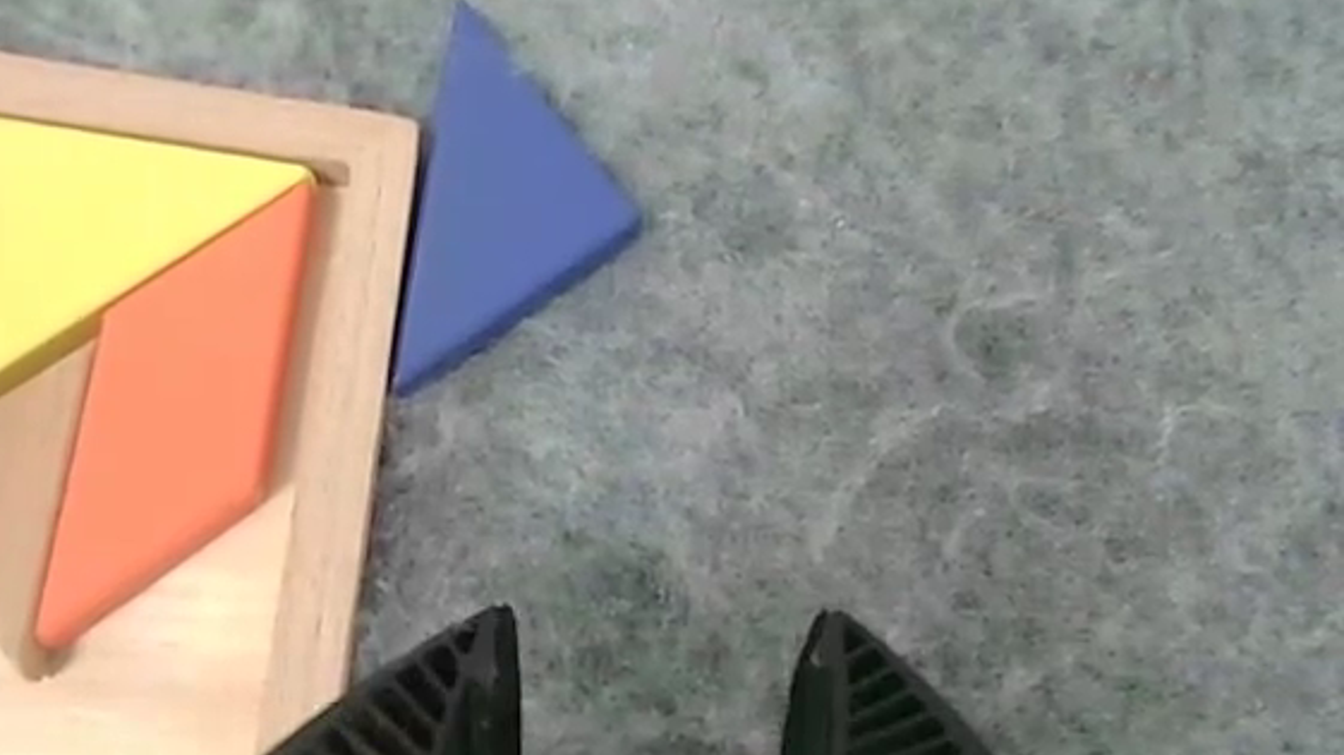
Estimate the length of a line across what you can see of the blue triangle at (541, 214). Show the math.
Actual size: about 3.5 cm
Endpoints: (419, 196), (639, 230)
Apparent size = sqrt((639 - 419)^2 + (230 - 196)^2) = 223 px
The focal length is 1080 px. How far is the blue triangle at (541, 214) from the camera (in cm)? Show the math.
Distance from the camera = focal length * actual size / apparent size = 1080 * 3.5 / 223 = 17.0 cm
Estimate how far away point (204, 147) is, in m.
0.166
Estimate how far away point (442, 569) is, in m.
0.164
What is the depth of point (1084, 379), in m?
0.183
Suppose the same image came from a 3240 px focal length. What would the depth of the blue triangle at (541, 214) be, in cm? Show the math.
Distance from the camera = focal length * actual size / apparent size = 3240 * 3.5 / 223 = 50.9 cm
